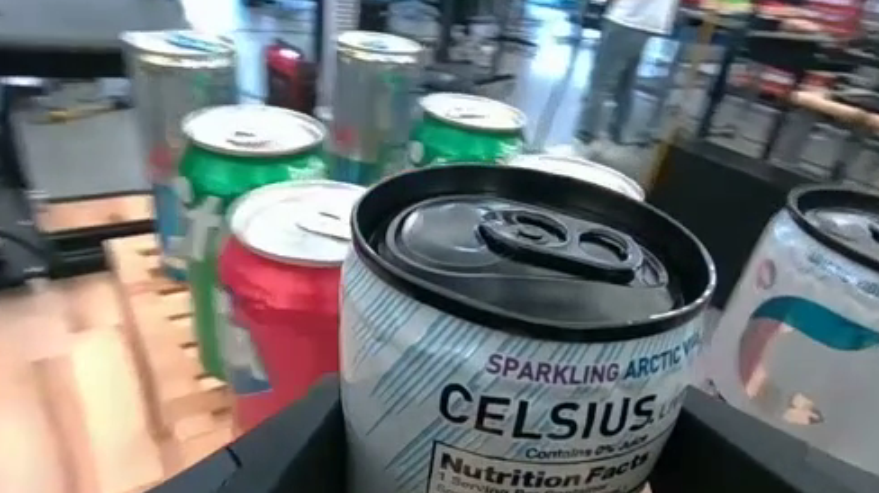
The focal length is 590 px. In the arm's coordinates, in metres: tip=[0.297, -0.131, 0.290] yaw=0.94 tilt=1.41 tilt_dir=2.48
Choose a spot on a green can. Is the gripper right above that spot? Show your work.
Green can: at (471, 130)
Spot straight below the gripper: (505, 395)
Gap right in the image ≈ 0.002 m
Gap up in the image ≈ 0.204 m
Image right, in the arm's axes = (cos(yaw), sin(yaw)) = (cos(0.94), sin(0.94)) = (0.590, 0.808)
Image up, in the arm's axes = (-sin(yaw), cos(yaw)) = (-0.808, 0.590)
Move = gap right · image right + gap up · image up = 0.002 · (0.590, 0.808) + 0.204 · (-0.808, 0.590) = (-0.164, 0.122) m
Goal = tip + move = (0.297, -0.131) + (-0.164, 0.122) = (0.133, -0.009) m
Length of the move = √((-0.164)² + 0.122²) = 0.204 m
Lined up (within 0.02 m)? 0.204 ≥ 0.02, so no
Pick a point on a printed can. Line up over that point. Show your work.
Printed can: at (870, 324)
Spot straight below the gripper: (505, 395)
Gap right in the image ≈ 0.082 m
Gap up in the image ≈ 0.023 m
Image right, in the arm's axes = (cos(yaw), sin(yaw)) = (cos(0.94), sin(0.94)) = (0.590, 0.808)
Image up, in the arm's axes = (-sin(yaw), cos(yaw)) = (-0.808, 0.590)
Move = gap right · image right + gap up · image up = 0.082 · (0.590, 0.808) + 0.023 · (-0.808, 0.590) = (0.030, 0.080) m
Goal = tip + move = (0.297, -0.131) + (0.030, 0.080) = (0.327, -0.051) m
Length of the move = √(0.030² + 0.080²) = 0.085 m
Lined up already (within 0.02 m)? 0.085 ≥ 0.02, so no
